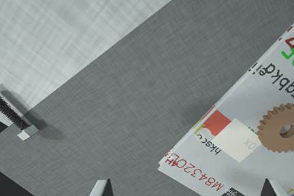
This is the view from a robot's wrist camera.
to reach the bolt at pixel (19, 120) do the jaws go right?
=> no
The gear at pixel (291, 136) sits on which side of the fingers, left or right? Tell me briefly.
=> The gear at pixel (291, 136) lies to the gripper's right.
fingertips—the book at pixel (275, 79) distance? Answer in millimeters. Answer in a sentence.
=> The book at pixel (275, 79) is located 112 mm from the end effector's fingertips.
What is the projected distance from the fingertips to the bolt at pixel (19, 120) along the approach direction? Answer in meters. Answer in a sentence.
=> In the gripper's forward direction, the gap from the tips to the bolt at pixel (19, 120) measures 0.061 m.
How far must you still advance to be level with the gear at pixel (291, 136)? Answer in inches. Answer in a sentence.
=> To be level with the gear at pixel (291, 136), the gripper must still advance 2.0 in.
